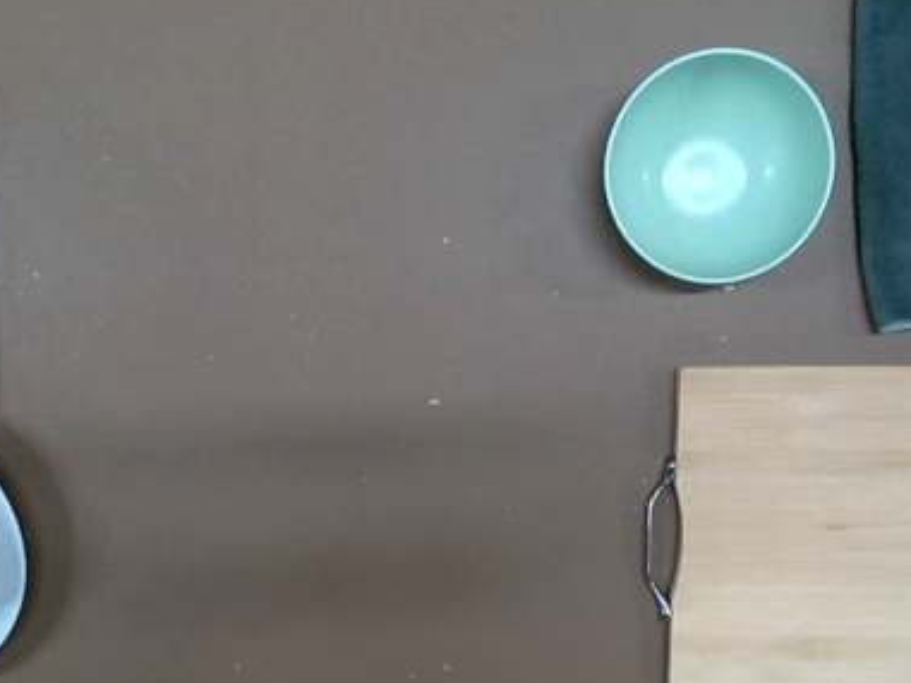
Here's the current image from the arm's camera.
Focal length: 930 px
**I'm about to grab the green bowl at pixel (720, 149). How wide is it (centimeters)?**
13

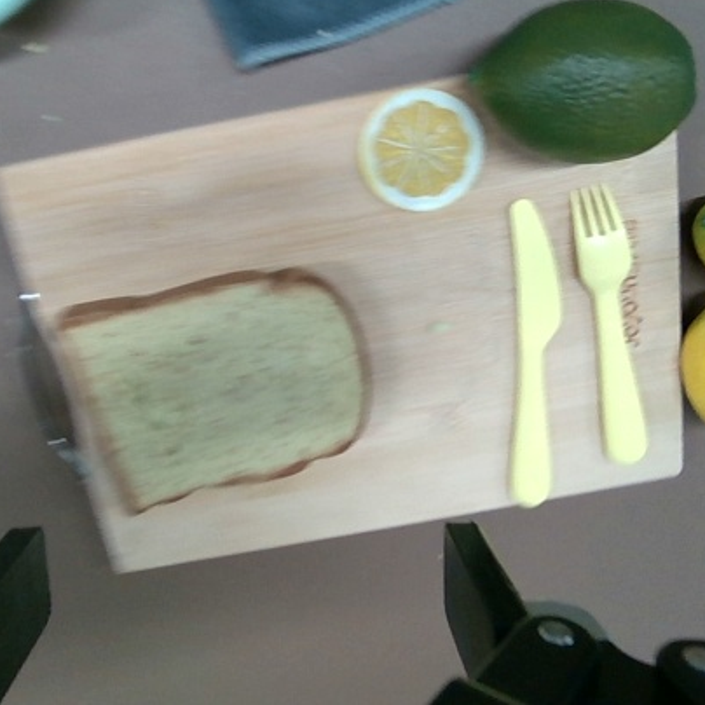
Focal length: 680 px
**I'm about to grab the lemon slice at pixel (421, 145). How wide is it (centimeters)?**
6

